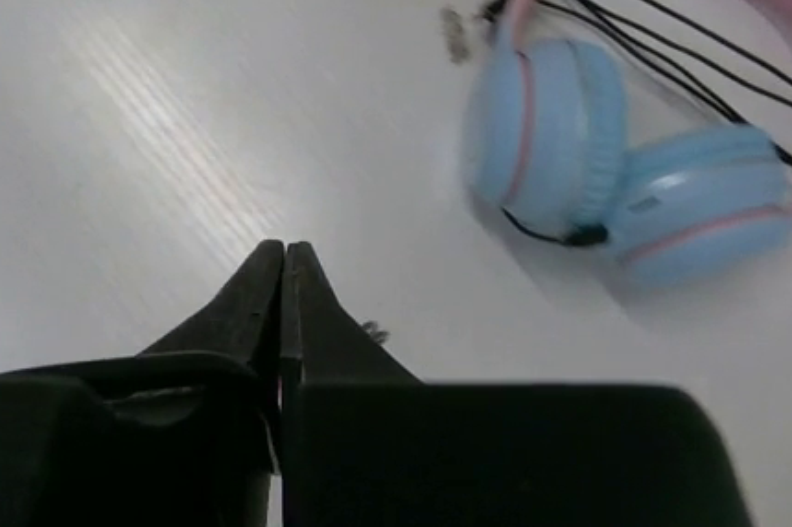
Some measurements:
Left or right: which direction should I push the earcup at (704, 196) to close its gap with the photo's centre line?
left
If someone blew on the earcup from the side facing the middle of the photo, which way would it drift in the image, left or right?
right
